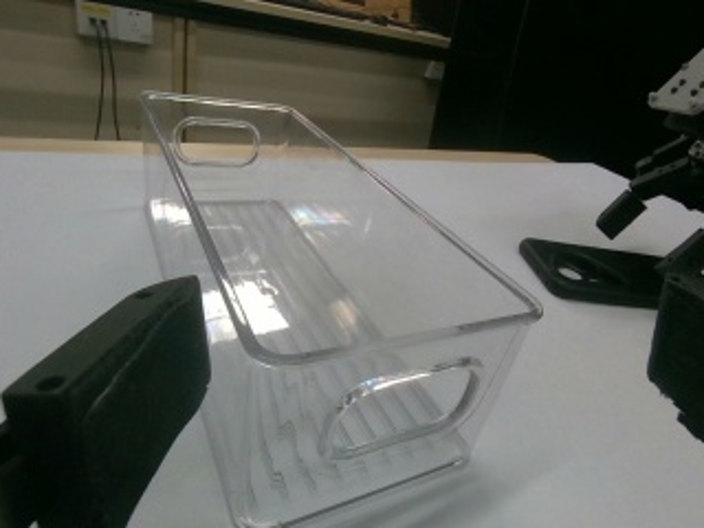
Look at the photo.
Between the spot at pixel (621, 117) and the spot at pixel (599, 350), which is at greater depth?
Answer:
The spot at pixel (621, 117) is further.
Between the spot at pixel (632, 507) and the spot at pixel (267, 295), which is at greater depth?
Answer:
The spot at pixel (267, 295) is further.
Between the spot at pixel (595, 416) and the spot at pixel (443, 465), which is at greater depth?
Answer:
The spot at pixel (595, 416) is further.
